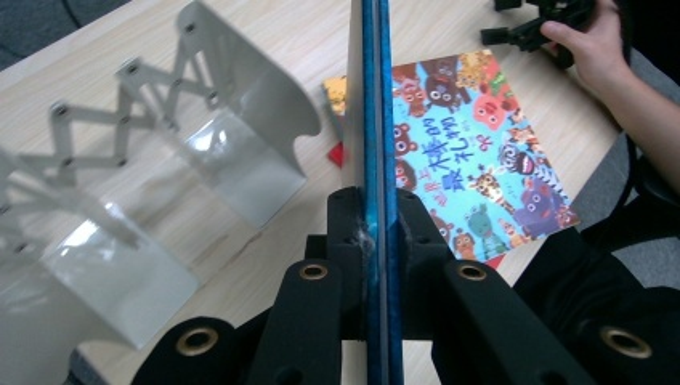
The distance between the camera and the white expanding book rack seen at x=162, y=161 comes out to 15.6 inches.
In this image, the depth of the surface at x=533, y=132 is roughly 18.4 inches.
Straight-line distance, the blue book seen at x=377, y=121 to the white expanding book rack seen at x=162, y=161: 14.6 inches.
